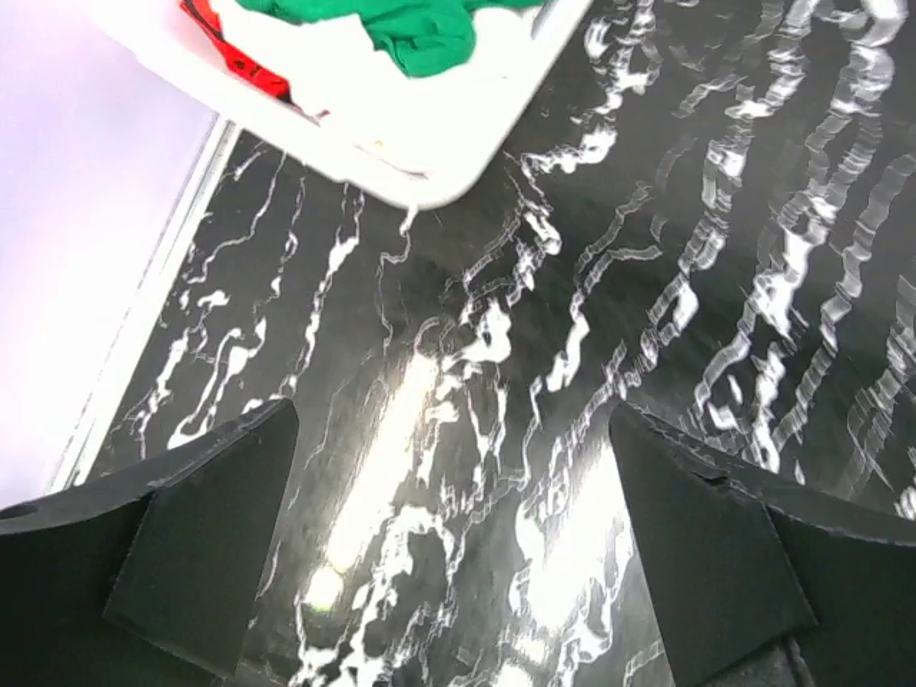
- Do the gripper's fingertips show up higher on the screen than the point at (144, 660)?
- Yes.
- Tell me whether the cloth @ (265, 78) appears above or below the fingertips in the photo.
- Above.
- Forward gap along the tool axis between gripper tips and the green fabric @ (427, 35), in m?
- 0.266 meters.
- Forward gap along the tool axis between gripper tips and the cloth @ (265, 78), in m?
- 0.255 meters.
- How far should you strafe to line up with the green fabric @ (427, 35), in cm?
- 1.9 centimeters left.
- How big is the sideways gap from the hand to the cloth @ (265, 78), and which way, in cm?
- 11.6 centimeters left.
